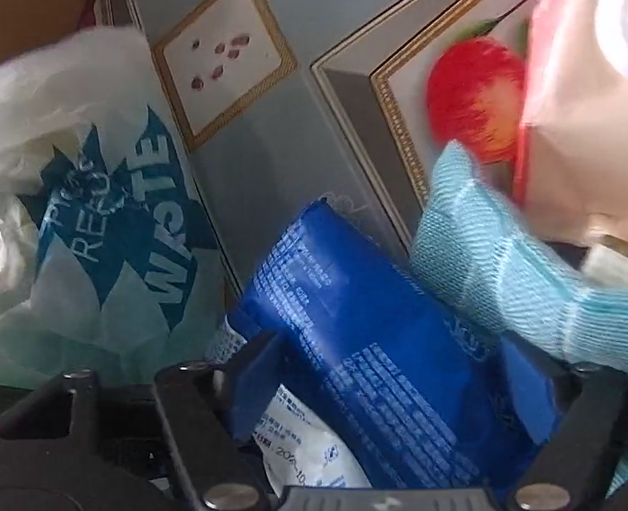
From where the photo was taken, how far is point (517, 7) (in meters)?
0.17

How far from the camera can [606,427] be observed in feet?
0.22

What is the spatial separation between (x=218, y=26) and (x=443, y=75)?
0.392 feet

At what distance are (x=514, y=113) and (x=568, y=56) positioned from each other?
0.182 feet

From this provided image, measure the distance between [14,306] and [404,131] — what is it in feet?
0.55

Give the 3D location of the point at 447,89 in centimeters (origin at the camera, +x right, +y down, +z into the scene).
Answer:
(5.0, -6.3, 19.0)

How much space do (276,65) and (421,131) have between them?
3.00 inches

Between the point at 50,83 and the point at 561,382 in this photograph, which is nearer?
the point at 561,382

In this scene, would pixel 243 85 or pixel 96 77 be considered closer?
pixel 96 77

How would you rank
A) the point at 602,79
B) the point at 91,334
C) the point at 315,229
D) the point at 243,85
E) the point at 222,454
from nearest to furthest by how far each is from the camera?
the point at 222,454 → the point at 602,79 → the point at 315,229 → the point at 91,334 → the point at 243,85

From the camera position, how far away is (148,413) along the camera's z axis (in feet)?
0.27

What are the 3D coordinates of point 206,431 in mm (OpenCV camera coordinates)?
(-17, 26, 75)

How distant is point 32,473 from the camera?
6.1 centimetres

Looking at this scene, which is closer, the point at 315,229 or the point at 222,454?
the point at 222,454

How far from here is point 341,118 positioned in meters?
0.21

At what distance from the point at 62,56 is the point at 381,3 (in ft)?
0.46

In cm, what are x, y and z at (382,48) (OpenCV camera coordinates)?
(2.7, -8.4, 20.1)

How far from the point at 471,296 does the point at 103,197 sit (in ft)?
0.44

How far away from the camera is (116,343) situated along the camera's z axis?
0.640 ft

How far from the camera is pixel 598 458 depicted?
61 mm

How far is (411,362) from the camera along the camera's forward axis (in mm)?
129

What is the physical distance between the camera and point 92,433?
0.07m

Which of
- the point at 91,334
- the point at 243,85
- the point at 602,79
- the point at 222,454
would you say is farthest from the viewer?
the point at 243,85
